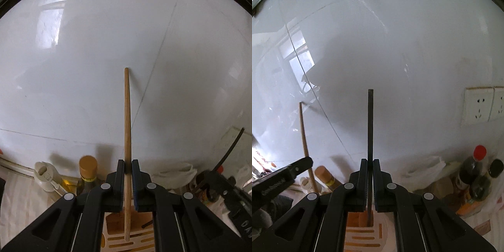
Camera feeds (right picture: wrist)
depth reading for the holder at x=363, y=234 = 142 mm
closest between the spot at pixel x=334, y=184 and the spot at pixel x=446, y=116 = The spot at pixel x=446, y=116
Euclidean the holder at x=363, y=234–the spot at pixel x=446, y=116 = 264 mm
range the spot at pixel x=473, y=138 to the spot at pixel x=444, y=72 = 191 mm
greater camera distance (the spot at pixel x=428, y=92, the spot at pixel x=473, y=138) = The spot at pixel x=473, y=138
